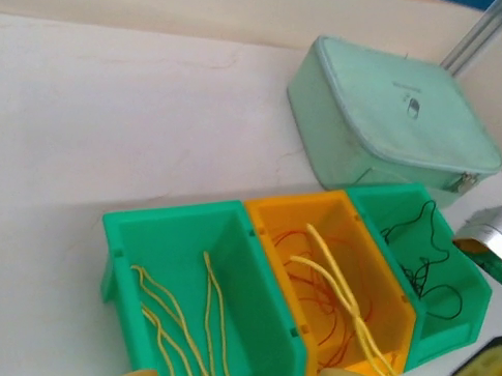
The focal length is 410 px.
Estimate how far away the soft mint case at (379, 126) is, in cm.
56.0
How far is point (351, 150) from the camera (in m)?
0.48
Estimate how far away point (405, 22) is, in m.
0.72
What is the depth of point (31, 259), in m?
0.34
